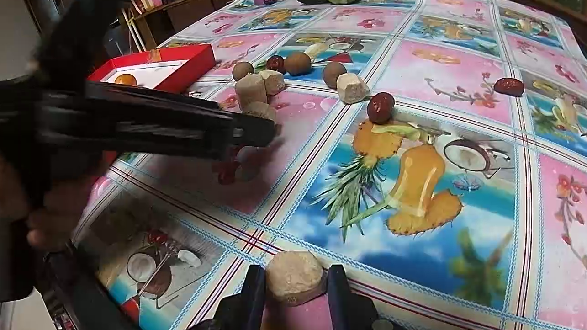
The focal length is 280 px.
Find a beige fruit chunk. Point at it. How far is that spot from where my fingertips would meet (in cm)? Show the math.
Where the fingertips would meet: at (298, 277), depth ≈ 12.9 cm
Beige fruit chunk: at (294, 273), depth ≈ 11.6 cm
Ahead = object depth - fingertip depth = 11.6 - 12.9 = -1.3 cm
Right of the fingertips ≈ -0.2 cm
Down from the fingertips ≈ -0.6 cm
Distance = sqrt(ahead^2 + right^2 + down^2) = sqrt((-1.3)^2 + (-0.2)^2 + (-0.6)^2) = 1.4 cm
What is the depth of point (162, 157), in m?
0.21
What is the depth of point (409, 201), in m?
0.14
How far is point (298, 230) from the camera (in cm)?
14.5
